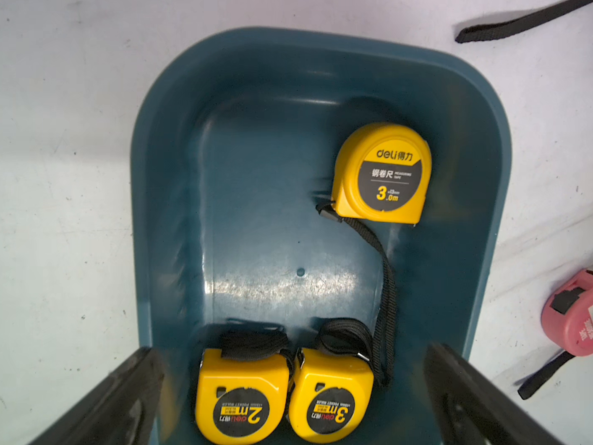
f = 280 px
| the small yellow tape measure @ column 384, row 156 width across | 5.5 centimetres |
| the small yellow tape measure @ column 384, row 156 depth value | 15.5 centimetres |
